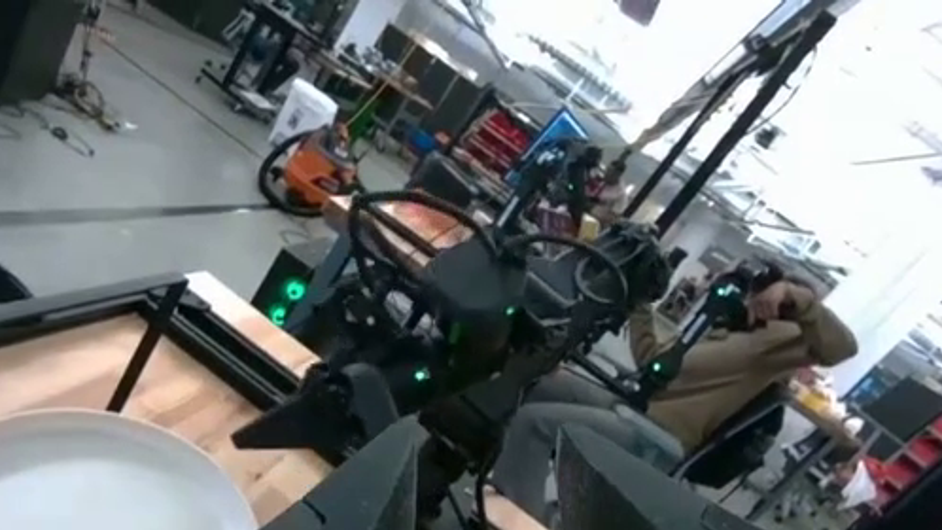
### What lateral offset do the fingertips have to make up to be aligned with the white plate @ (x=67, y=489)?
left by 0.236 metres

### How far in front of the tool tip does the white plate @ (x=67, y=489) sit along the gripper's pointing direction, ignoring sideways offset?
0.218 metres

### Up or down in the image to point at the white plate @ (x=67, y=489)?
down

